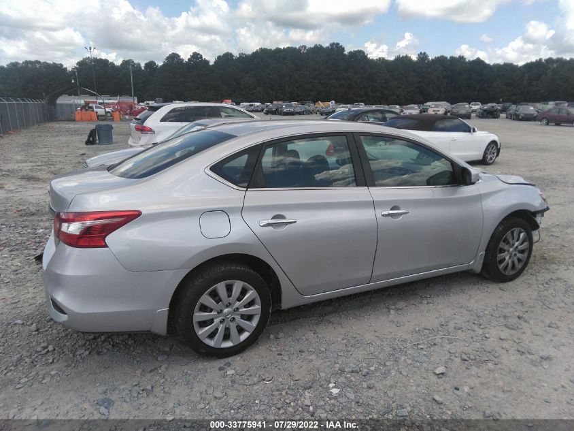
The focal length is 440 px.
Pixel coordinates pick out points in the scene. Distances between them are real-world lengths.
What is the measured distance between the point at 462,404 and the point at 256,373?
1.35m

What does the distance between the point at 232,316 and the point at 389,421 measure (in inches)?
48.4

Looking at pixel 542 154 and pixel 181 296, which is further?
pixel 542 154

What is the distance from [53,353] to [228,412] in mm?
1500

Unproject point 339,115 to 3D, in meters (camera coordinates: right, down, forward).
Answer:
(1.68, -3.22, 14.12)

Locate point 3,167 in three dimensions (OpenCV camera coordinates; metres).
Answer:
(-7.77, -1.32, 12.01)

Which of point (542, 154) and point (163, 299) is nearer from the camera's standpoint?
point (163, 299)

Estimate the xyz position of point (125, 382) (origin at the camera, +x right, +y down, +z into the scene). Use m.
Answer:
(-1.08, 1.12, 2.94)

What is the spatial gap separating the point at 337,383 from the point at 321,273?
32.6 inches

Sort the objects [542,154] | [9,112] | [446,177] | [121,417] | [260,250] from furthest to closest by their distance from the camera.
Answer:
[9,112] → [542,154] → [446,177] → [260,250] → [121,417]

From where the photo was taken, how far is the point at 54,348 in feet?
10.8

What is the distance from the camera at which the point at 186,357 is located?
3241 millimetres

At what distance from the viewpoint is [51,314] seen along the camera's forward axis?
2.93 metres

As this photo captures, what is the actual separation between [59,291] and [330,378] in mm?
1860

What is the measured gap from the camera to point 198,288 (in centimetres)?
292

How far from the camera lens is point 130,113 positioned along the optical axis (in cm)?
4704

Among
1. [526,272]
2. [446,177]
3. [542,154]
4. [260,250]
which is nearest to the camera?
[260,250]

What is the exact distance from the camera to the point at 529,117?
42668mm

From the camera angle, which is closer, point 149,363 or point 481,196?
point 149,363

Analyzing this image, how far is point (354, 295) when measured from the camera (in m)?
4.27

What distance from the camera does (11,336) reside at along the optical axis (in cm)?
343

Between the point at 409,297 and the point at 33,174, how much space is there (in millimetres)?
10181

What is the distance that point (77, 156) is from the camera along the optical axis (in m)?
14.5
